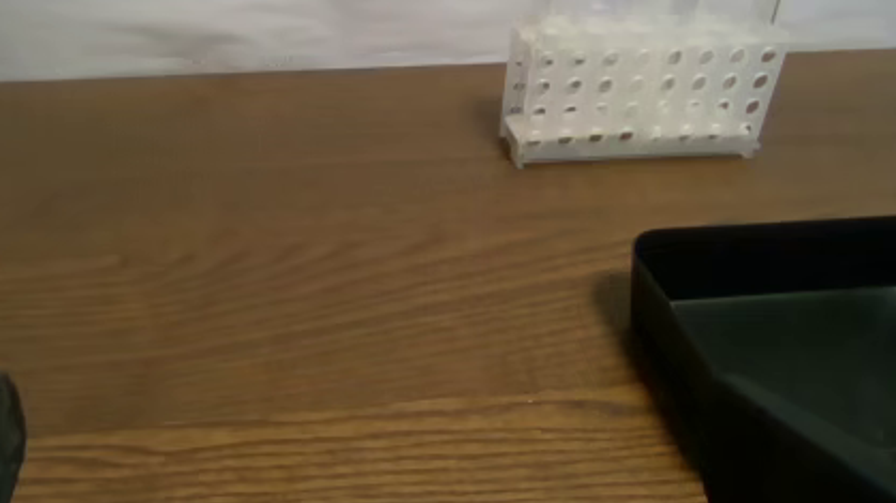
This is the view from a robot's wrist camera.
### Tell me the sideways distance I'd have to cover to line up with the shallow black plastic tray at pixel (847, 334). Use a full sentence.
The TCP must translate sideways to align with the shallow black plastic tray at pixel (847, 334), by 23.4 centimeters right.

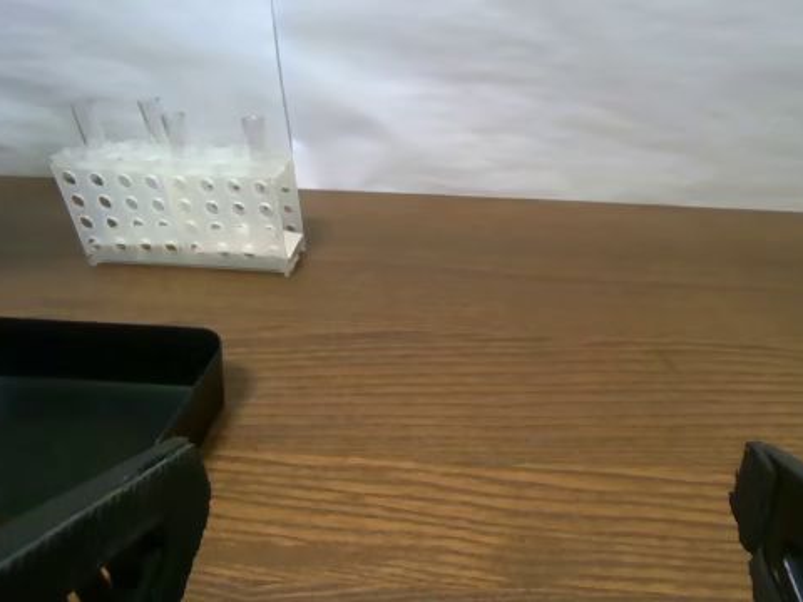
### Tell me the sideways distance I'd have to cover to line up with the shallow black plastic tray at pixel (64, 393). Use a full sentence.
The TCP must translate sideways to align with the shallow black plastic tray at pixel (64, 393), by 25.8 centimeters left.

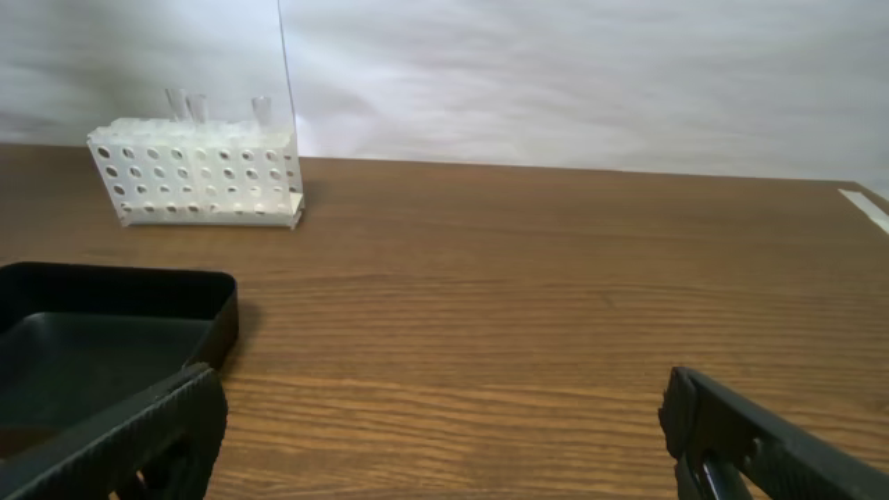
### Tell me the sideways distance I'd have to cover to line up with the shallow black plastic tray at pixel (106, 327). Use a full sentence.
The TCP must translate sideways to align with the shallow black plastic tray at pixel (106, 327), by 25.9 centimeters left.

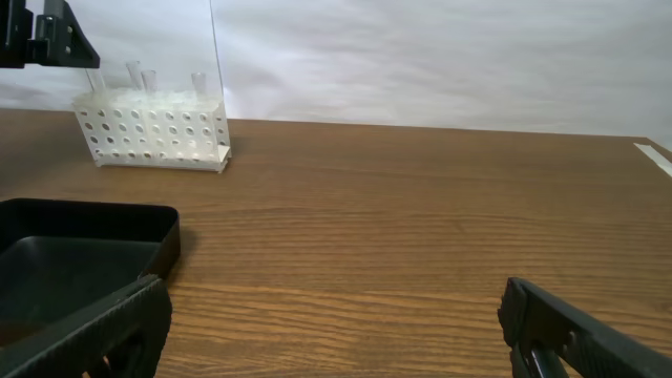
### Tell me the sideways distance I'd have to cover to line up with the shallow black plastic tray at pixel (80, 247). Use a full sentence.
The TCP must translate sideways to align with the shallow black plastic tray at pixel (80, 247), by 25.8 centimeters left.

